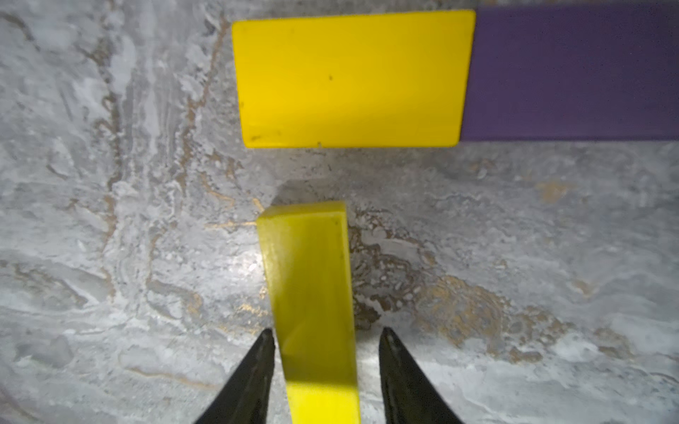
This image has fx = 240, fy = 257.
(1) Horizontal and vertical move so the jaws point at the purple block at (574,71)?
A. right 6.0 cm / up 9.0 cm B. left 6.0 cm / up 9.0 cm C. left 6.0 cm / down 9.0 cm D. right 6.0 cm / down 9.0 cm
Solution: A
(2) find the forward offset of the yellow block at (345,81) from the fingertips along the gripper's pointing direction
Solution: 0.8 cm.
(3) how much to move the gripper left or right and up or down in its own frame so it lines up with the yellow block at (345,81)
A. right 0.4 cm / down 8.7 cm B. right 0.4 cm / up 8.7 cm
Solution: B
